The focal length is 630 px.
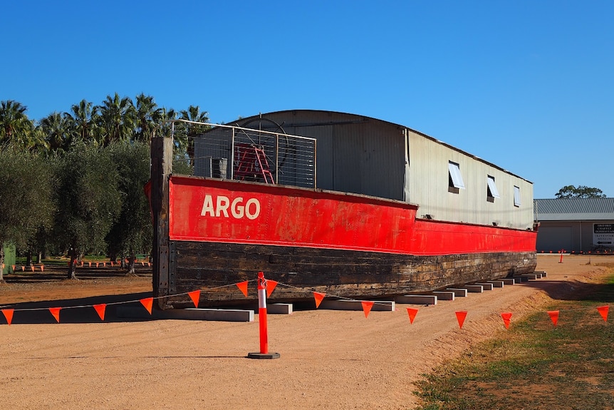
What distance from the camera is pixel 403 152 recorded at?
14.9 m

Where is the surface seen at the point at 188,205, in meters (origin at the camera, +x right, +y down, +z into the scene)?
(-2.12, 0.00, 11.34)

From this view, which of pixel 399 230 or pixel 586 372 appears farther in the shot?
pixel 399 230

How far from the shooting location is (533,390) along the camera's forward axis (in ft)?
22.2

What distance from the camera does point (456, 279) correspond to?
18031 mm

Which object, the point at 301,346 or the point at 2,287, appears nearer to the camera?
the point at 301,346

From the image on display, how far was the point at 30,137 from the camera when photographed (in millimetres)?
41656

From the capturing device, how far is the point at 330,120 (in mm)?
15555

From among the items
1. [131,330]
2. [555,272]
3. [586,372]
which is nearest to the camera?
[586,372]

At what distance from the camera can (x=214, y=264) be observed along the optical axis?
11.5 metres

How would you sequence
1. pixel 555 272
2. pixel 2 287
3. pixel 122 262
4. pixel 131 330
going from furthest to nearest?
1. pixel 122 262
2. pixel 555 272
3. pixel 2 287
4. pixel 131 330

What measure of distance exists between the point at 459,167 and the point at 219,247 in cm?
964

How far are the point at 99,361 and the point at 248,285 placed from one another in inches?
175

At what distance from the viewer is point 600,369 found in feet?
26.2

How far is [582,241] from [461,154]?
4843 cm

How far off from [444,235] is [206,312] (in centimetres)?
766

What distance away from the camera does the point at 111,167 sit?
2891 cm

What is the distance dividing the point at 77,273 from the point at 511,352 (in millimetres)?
29330

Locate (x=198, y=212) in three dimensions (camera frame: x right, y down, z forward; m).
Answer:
(-1.95, 0.14, 11.41)

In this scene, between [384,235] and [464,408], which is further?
[384,235]

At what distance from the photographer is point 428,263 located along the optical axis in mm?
15961

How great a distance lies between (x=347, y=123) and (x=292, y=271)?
4594mm

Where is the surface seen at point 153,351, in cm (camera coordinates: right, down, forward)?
(-207, 198, 855)
